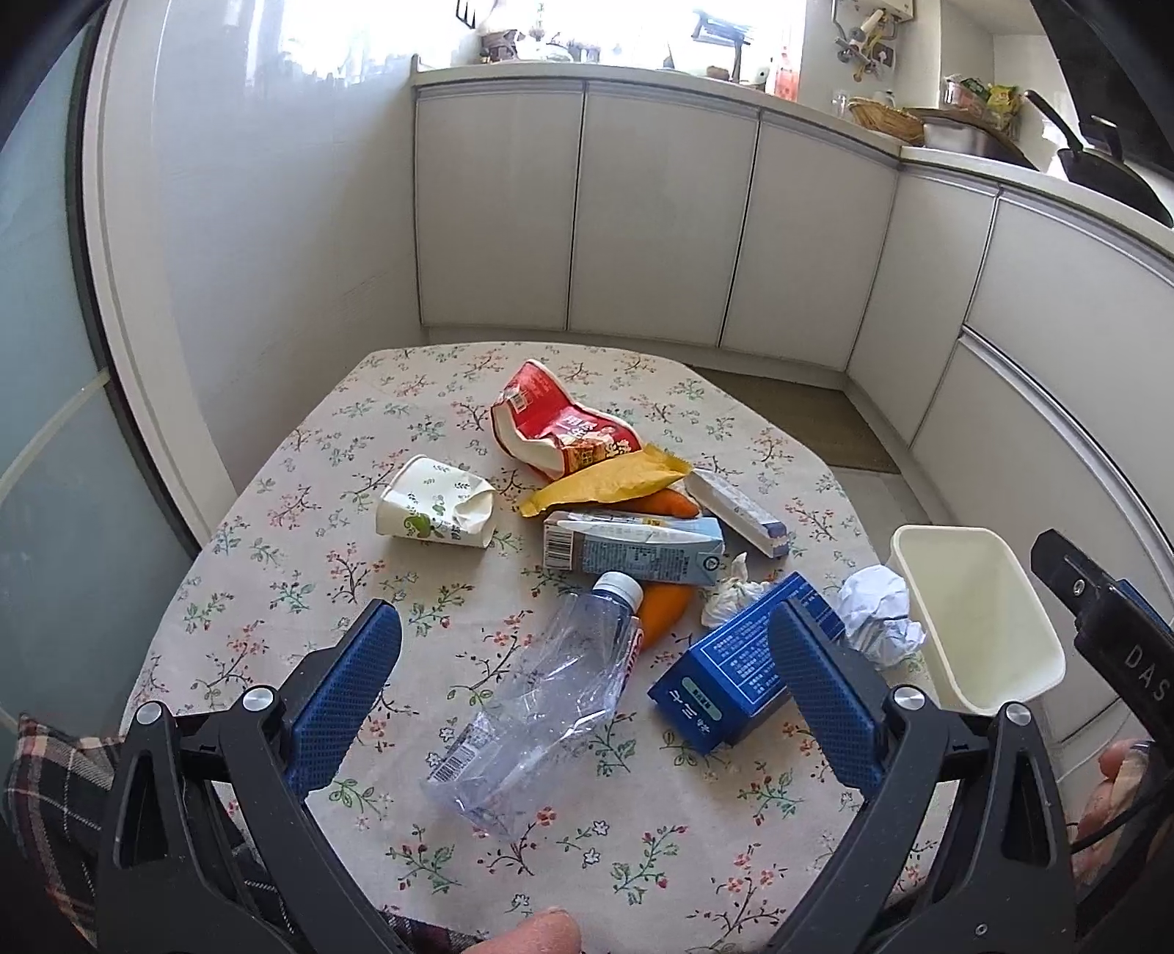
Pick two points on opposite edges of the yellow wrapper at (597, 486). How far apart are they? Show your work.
Actual size ≈ 13.3 cm
Edge pixels: (521, 513), (680, 458)
Size in the image = sqrt((680 - 521)^2 + (513 - 458)^2) = 168 px
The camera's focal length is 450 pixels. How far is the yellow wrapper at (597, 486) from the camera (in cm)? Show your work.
Depth = focal length * actual size / size in the image = 450 * 13.3 / 168 = 35.6 cm
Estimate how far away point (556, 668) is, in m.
0.257
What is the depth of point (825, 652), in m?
0.080
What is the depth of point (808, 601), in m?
0.270
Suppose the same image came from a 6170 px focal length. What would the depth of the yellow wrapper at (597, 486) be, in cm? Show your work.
Depth = focal length * actual size / size in the image = 6170 * 13.3 / 168 = 488.5 cm
